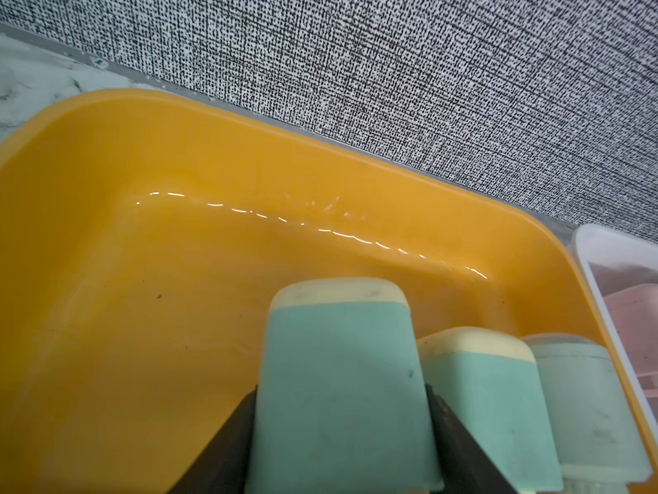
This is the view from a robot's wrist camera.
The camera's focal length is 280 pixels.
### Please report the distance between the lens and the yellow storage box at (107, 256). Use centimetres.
Approximately 17.8 cm

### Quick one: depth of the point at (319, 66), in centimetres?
Approximately 28.8 cm

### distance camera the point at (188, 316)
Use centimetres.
Approximately 17.6 cm

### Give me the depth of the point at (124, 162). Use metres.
Approximately 0.179 m

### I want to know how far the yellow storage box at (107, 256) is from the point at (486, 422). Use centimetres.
Approximately 22.6 cm

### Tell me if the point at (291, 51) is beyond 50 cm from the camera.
No

